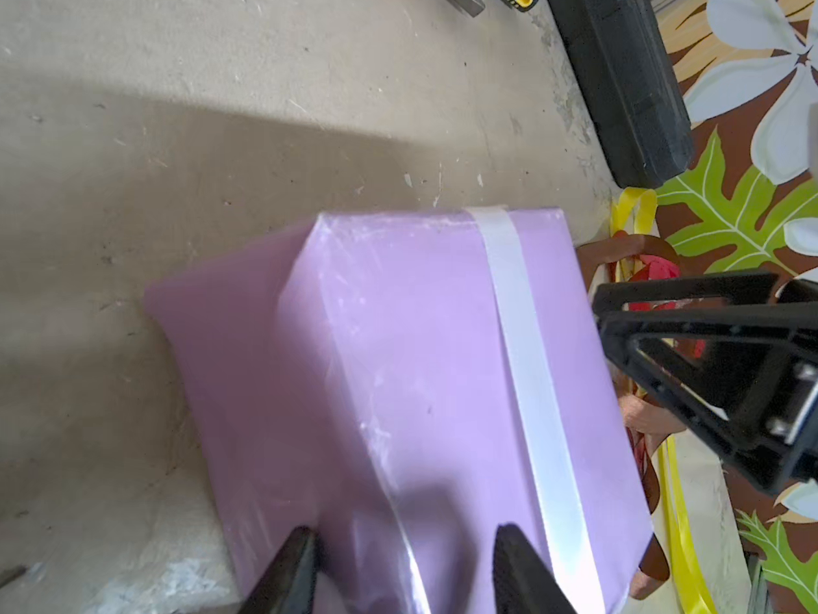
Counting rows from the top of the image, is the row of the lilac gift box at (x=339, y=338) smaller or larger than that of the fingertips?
smaller
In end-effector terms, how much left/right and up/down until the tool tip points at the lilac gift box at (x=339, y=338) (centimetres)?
left by 1.5, up by 4.3
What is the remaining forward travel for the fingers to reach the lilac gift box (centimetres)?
1.3
